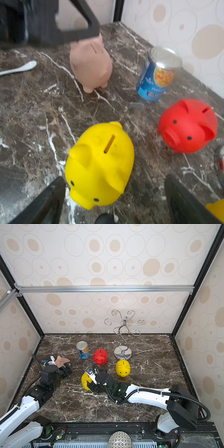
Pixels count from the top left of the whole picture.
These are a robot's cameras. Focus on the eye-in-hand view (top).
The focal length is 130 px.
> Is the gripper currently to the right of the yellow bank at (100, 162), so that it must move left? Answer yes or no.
Yes.
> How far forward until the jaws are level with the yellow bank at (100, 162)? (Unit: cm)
About 5.4 centimeters.
